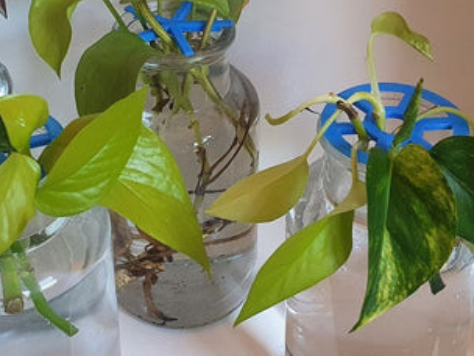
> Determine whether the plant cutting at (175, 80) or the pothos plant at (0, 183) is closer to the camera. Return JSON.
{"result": "pothos plant"}
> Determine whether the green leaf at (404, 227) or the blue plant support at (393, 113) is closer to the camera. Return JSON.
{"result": "green leaf"}
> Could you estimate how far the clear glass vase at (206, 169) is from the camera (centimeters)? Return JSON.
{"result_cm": 77.9}
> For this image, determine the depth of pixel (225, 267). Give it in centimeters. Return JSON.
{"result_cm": 81.6}
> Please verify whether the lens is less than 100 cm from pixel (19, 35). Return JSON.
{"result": true}
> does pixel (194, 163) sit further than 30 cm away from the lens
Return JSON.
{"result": true}
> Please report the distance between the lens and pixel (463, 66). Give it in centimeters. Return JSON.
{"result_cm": 82.3}
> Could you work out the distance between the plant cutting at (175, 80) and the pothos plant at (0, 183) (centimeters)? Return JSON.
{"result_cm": 19.5}
